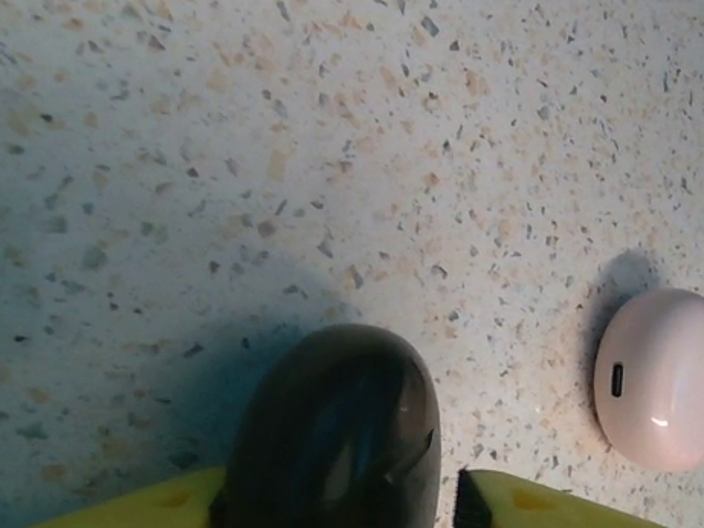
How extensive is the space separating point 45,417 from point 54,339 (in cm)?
1.1

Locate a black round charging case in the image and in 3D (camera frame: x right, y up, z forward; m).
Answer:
(332,487), at (-0.002, -0.027, 0.070)

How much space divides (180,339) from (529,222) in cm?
9.0

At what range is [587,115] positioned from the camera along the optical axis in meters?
0.16

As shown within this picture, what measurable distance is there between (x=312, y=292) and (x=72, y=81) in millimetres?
52

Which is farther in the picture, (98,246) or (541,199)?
(541,199)

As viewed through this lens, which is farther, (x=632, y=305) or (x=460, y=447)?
(x=632, y=305)

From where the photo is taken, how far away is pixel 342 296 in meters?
0.11

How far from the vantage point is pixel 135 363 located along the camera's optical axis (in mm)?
91

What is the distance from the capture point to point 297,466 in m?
0.07

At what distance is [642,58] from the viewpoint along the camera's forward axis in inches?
6.94

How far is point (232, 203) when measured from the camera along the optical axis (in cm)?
10.1

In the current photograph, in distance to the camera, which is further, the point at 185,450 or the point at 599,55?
the point at 599,55

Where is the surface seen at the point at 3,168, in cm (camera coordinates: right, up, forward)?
(-4.8, 1.3, 8.1)

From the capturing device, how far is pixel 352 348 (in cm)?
8.1

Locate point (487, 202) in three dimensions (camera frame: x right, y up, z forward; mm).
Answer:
(31, 14, 137)

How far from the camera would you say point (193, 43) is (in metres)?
0.10

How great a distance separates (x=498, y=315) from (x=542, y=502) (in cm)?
6.6
